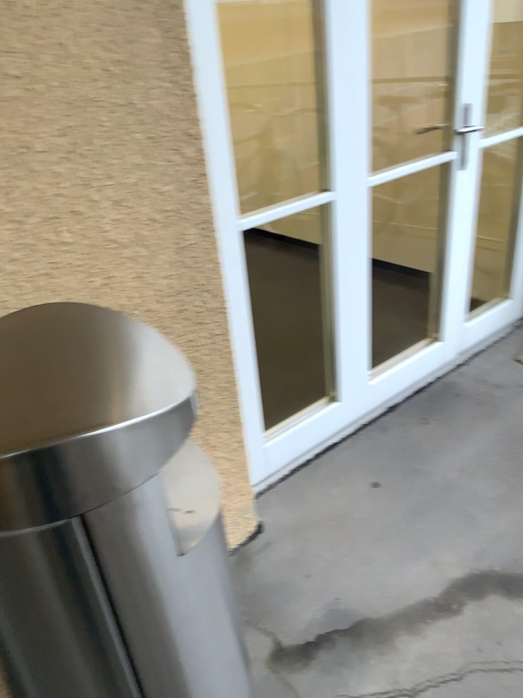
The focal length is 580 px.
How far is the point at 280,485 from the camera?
79.0 inches

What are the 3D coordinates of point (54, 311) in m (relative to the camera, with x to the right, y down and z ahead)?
(-0.32, -0.05, 0.90)

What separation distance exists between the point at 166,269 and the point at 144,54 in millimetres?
438

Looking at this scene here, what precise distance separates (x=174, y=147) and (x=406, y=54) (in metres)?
2.32

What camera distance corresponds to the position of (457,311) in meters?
2.45

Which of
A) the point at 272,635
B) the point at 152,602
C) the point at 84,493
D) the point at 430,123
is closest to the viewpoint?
the point at 84,493

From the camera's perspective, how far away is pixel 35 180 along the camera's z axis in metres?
1.08

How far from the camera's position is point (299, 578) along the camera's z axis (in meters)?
1.66

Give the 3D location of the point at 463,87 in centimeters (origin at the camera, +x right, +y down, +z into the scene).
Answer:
(72, -90, 204)

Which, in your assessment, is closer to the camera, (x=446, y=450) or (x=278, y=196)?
(x=446, y=450)

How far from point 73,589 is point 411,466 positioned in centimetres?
153

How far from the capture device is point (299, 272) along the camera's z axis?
377 cm

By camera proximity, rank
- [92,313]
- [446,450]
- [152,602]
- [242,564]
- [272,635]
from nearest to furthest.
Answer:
[152,602] < [92,313] < [272,635] < [242,564] < [446,450]

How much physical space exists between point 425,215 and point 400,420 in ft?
5.20

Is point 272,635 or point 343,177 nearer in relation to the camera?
point 272,635

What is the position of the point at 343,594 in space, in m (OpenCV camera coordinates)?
(0.23, 0.70, 1.60)

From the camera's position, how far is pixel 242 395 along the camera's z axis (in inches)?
65.1

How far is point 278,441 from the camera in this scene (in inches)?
78.1

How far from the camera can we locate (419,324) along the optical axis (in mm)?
2971

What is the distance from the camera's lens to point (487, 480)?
193cm

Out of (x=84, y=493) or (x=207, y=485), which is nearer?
(x=84, y=493)

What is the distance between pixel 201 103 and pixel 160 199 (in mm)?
229

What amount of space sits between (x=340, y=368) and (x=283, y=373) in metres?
0.60
